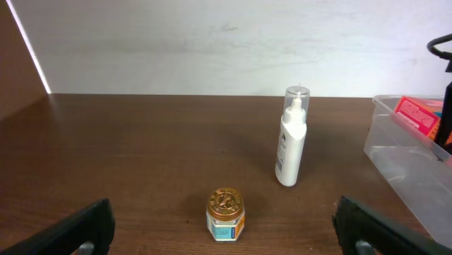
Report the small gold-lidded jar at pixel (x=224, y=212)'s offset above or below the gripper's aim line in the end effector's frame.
11.9 cm down

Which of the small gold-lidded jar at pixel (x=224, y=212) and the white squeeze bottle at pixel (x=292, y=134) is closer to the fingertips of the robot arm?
The small gold-lidded jar

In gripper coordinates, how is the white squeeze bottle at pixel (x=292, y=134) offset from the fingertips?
8.4 cm right / 6.5 cm down / 19.2 cm forward

